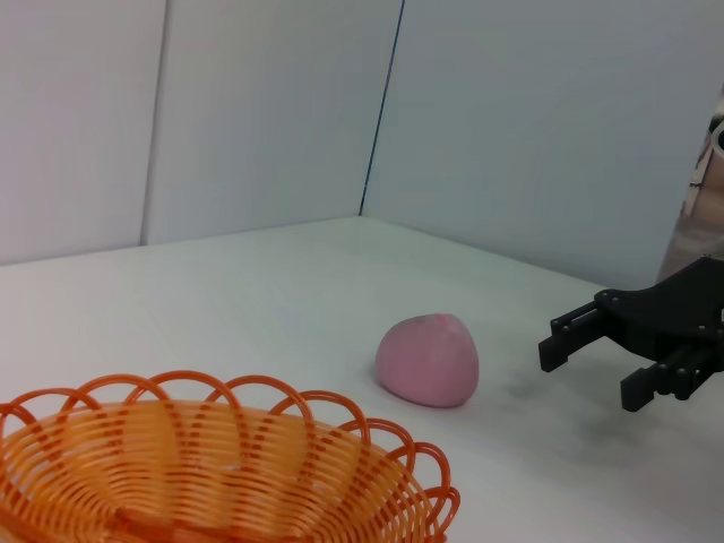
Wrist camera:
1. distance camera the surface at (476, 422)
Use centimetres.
38.8 cm
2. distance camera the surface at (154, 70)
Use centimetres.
53.3 cm
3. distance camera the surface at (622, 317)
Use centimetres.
40.5 cm
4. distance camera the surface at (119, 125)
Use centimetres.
52.1 cm
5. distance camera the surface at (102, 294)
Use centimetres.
46.7 cm
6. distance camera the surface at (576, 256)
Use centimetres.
78.2 cm
